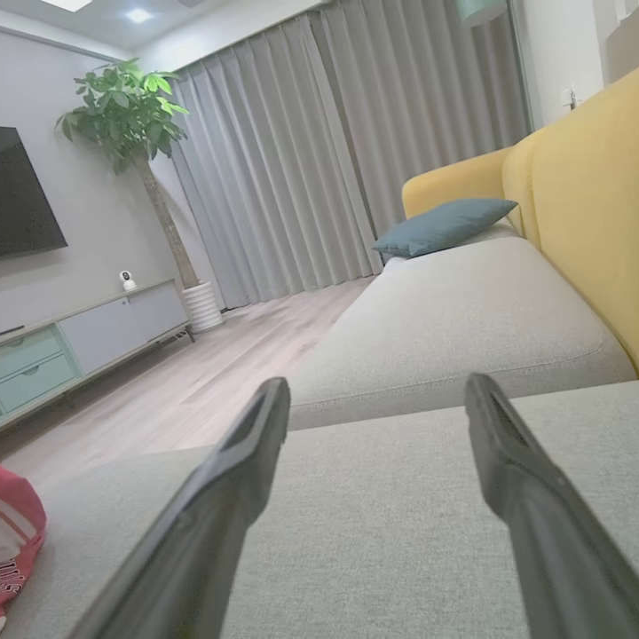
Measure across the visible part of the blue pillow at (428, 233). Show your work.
Physical size ~ 52.4 cm
Edges: (384, 254), (504, 199)
Size in pixels = sqrt((504 - 384)**2 + (254 - 199)**2) = 132 px
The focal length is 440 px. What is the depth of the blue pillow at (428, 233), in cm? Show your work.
Depth = focal length * physical size / size in pixels = 440 * 52.4 / 132 = 174.7 cm
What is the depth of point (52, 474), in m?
1.609
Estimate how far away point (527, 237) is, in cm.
167.8
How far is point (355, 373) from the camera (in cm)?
69.5
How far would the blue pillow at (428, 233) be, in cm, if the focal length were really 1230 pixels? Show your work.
Depth = focal length * physical size / size in pixels = 1230 * 52.4 / 132 = 488.3 cm
